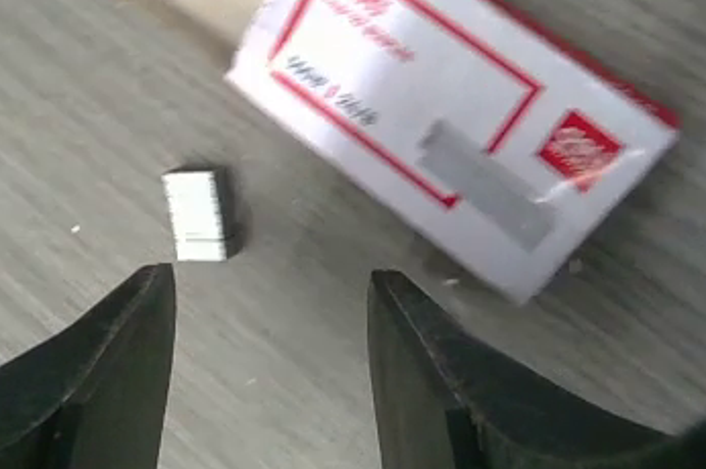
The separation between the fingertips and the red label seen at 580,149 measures 2.4 inches.
